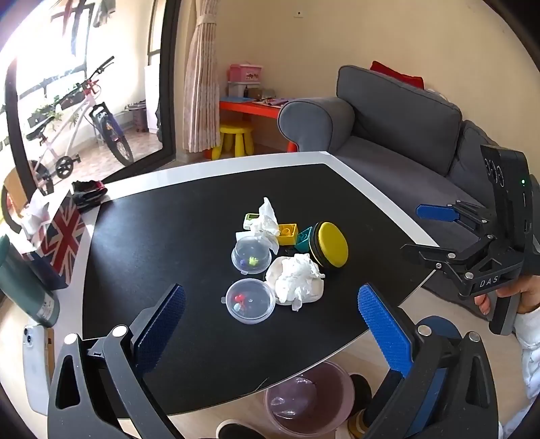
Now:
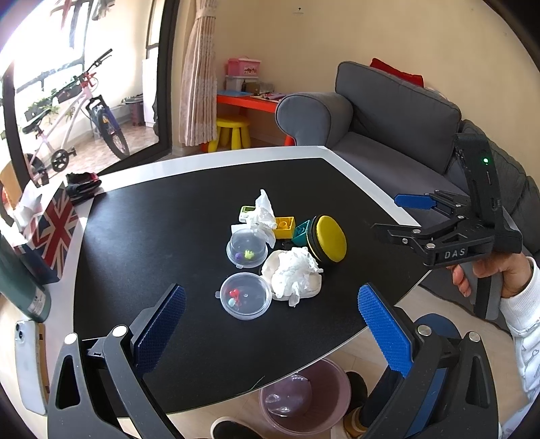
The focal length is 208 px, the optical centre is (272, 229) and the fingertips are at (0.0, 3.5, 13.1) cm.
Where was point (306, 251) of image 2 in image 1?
[308, 257]
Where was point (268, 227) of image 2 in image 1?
[272, 234]
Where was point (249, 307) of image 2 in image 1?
[253, 311]
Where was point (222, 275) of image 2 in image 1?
[227, 281]
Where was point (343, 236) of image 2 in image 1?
[344, 242]
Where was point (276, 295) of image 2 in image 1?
[280, 300]
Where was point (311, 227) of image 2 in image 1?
[313, 234]
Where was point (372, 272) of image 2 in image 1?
[373, 275]
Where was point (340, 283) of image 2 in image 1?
[342, 287]
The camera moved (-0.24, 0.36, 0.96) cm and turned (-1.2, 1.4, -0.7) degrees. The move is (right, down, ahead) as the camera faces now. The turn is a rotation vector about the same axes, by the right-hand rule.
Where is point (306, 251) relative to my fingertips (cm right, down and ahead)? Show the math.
In image 1: (308, 257)
Lens distortion: small
With the camera's turn undone = (308, 257) rotated by (1.2, -1.4, 0.7) degrees = (302, 253)
Disparity in x = 302 - 306 = -4 px, too small to triangulate
Estimated depth ≈ 24.4 cm
Right of the camera = (x - centre x) × depth / focal length = (306 - 272) × 24.4 / 208 = 4.0 cm
Down from the camera = (y - centre y) × depth / focal length = (251 - 229) × 24.4 / 208 = 2.6 cm
From the fingertips = (right, down, depth) - fingertips = (4.0, 2.6, 24.4) - (0.0, 3.5, 13.1) = (4.0, -0.9, 11.3) cm
Would the fingertips close on that exact spot? no
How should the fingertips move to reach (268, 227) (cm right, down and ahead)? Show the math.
In image 1: (272, 234)
Lens distortion: small
With the camera's turn undone = (272, 234) rotated by (1.2, -1.4, 0.7) degrees = (267, 230)
Disparity in y = 230 - 227 = 3 px, too small to triangulate
Estimated depth ≈ 30.5 cm
Right of the camera = (x - centre x) × depth / focal length = (268 - 272) × 30.5 / 208 = -0.6 cm
Down from the camera = (y - centre y) × depth / focal length = (227 - 229) × 30.5 / 208 = -0.3 cm
From the fingertips = (right, down, depth) - fingertips = (-0.6, -0.3, 30.5) - (0.0, 3.5, 13.1) = (-0.6, -3.8, 17.4) cm
Would the fingertips close on that exact spot? no
